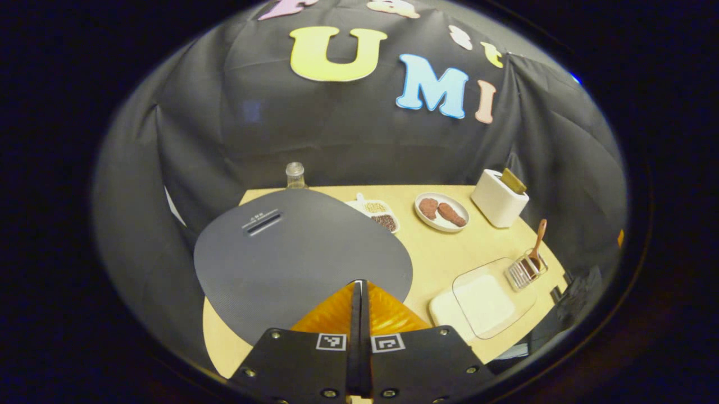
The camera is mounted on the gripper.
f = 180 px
- ok so the spot at pixel (277, 118) and the spot at pixel (437, 299), which one is further away from the camera in this shot
A) the spot at pixel (277, 118) B) the spot at pixel (437, 299)
- A) the spot at pixel (277, 118)
- The spot at pixel (304, 272) and the spot at pixel (439, 152): which is further from the camera?
A) the spot at pixel (439, 152) B) the spot at pixel (304, 272)
- A) the spot at pixel (439, 152)
- From this vantage point, how far off is the spot at pixel (332, 283)?
A) 10.3cm B) 15.8cm
- B) 15.8cm
- The spot at pixel (449, 281) — depth?
A) 339.1cm B) 39.1cm C) 80.3cm D) 165.0cm
- B) 39.1cm
